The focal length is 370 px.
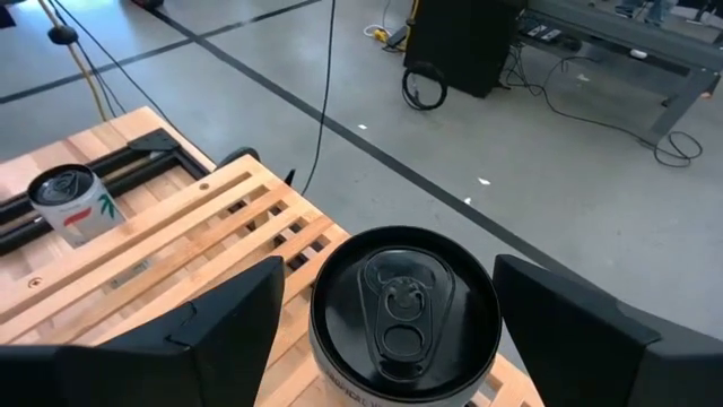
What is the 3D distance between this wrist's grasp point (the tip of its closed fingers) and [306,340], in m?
0.167

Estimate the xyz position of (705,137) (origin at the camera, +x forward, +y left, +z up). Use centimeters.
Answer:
(219.3, -212.3, 42.3)

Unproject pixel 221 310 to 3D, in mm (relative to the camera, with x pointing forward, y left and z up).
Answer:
(70, 26, -20)

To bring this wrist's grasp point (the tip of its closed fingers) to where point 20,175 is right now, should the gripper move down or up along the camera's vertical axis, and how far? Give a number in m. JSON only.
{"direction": "up", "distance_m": 0.065}

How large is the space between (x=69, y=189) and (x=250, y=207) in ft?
0.593

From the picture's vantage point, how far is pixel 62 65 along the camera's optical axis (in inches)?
88.81

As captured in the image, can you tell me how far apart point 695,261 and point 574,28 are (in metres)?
1.438

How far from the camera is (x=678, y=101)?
2.014m

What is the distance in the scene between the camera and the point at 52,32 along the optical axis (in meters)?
0.954

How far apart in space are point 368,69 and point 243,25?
1.106m

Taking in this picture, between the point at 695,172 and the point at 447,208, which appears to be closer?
the point at 447,208

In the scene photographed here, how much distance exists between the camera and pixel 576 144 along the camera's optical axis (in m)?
2.077

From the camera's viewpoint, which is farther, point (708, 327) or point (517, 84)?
point (517, 84)

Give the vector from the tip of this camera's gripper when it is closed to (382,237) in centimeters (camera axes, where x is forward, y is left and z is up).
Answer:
(0.4, 0.3, 0.9)

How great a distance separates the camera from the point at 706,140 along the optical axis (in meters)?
2.166

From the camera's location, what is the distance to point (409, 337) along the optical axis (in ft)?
0.311

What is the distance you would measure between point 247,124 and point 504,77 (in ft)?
5.774

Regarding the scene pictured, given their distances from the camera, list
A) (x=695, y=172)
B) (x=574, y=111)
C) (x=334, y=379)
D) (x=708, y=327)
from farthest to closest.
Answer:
(x=574, y=111), (x=695, y=172), (x=708, y=327), (x=334, y=379)

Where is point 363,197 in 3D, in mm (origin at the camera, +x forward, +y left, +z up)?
(1700, -25, 44)

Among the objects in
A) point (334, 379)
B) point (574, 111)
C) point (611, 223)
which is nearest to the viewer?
point (334, 379)

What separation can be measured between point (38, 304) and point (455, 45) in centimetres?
236.0

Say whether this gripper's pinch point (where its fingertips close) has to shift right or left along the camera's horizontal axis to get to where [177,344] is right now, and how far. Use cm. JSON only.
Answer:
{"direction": "left", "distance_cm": 3.9}

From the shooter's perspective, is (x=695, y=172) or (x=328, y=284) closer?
(x=328, y=284)

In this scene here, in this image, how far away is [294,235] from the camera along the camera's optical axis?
1.013ft

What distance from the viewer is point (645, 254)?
1.568 m

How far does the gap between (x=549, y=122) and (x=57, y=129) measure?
108.39 inches

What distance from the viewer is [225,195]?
0.331 metres
